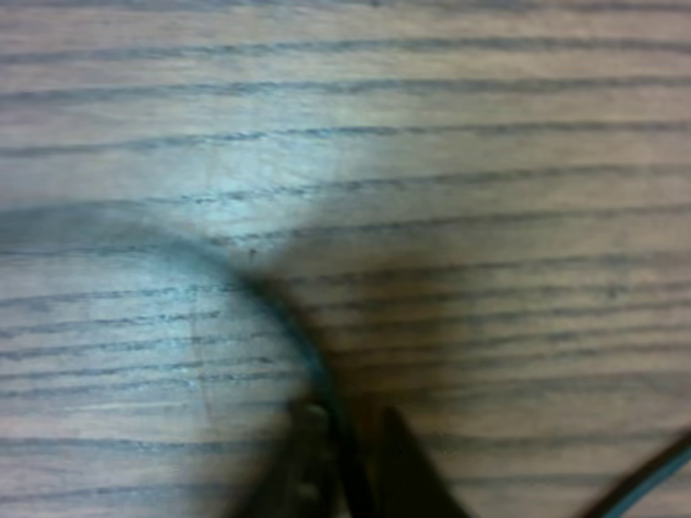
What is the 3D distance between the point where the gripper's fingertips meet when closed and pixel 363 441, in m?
0.008

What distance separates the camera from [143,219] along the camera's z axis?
0.10 metres

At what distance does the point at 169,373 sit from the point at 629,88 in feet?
0.40

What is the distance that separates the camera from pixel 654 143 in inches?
4.24

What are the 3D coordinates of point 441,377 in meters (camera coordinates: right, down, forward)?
(0.021, 0.026, 0.103)

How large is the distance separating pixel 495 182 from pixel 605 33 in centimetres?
4.5

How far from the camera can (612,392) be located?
0.11m

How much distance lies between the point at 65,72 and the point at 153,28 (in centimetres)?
2.0

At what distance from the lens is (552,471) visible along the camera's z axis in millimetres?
105

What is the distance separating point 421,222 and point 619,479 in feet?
0.25

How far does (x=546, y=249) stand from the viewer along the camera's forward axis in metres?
0.10

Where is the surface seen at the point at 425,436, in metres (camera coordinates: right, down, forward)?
(0.018, 0.039, 0.103)

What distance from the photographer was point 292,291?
0.330 feet

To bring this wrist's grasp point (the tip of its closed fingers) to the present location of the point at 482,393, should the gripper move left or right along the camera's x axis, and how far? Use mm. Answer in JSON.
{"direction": "right", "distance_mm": 28}

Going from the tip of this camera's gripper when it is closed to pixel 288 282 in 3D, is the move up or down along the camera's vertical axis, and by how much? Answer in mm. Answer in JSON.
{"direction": "up", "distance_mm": 29}

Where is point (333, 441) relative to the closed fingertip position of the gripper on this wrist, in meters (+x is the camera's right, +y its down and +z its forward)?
(-0.006, 0.004, 0.003)

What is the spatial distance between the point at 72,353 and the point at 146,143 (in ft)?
0.15

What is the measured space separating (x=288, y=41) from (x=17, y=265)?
7.3cm

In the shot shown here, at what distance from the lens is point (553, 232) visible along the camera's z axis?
0.346 feet

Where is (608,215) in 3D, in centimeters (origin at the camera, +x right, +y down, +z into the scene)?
(6.2, -1.0, 10.7)

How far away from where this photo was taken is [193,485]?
9.9 cm

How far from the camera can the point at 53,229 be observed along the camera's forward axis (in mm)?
96
